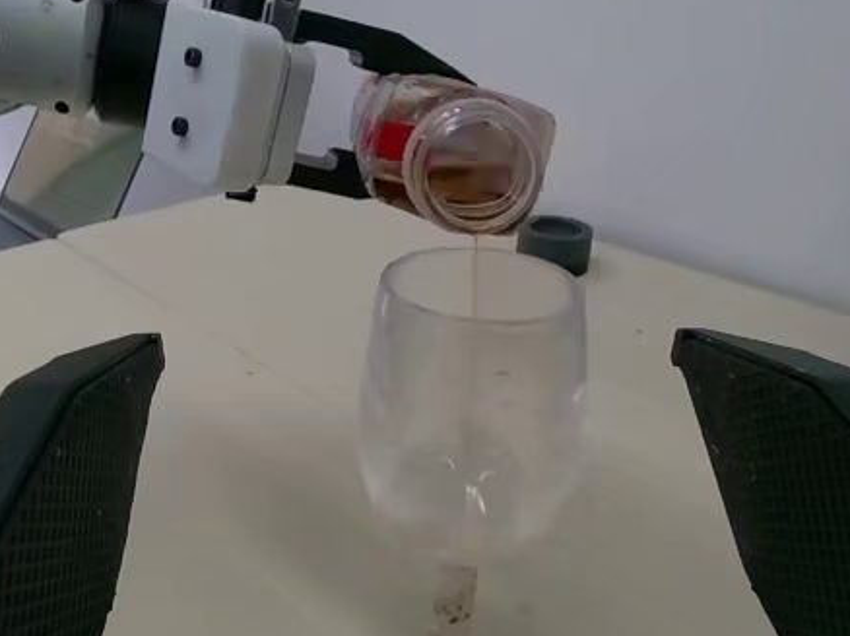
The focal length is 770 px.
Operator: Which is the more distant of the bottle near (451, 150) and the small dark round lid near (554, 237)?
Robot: small dark round lid
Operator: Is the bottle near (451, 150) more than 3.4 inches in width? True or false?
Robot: False.
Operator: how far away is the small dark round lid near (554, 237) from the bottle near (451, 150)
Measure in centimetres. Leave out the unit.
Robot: 43.4
